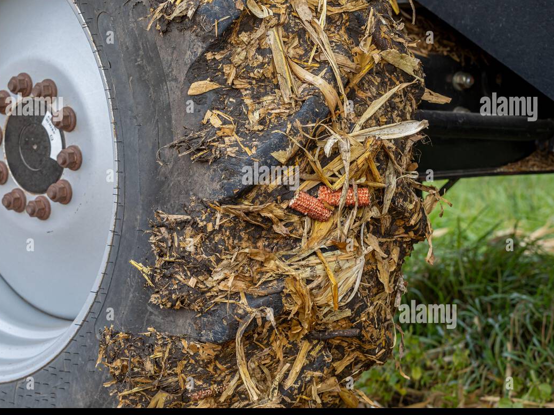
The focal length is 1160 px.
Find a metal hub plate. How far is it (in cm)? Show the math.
Location: (33, 151)
Edge pixels: (27, 115), (40, 193)
Size in pixels = sqrt((40 - 27)**2 + (193 - 115)**2) = 79 px
True size ~ 19.0 cm
Distance from the camera = focal length * true size / size in pixels = 1160 * 19.0 / 79 = 279.0 cm
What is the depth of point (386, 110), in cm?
242.5
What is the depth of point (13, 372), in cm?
268.3
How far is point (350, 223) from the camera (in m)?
2.37
